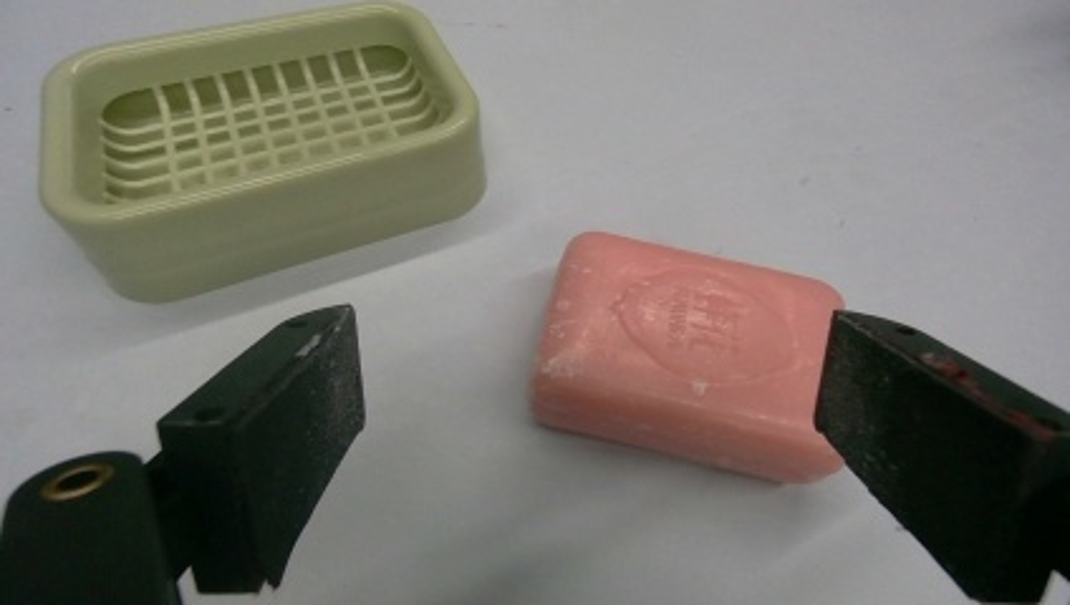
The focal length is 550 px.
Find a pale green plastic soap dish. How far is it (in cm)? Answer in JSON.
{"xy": [258, 144], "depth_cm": 18.1}
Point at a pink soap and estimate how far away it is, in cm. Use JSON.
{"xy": [682, 349], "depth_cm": 13.2}
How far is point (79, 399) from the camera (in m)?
0.145
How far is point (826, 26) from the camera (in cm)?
27.4
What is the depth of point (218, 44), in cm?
18.5
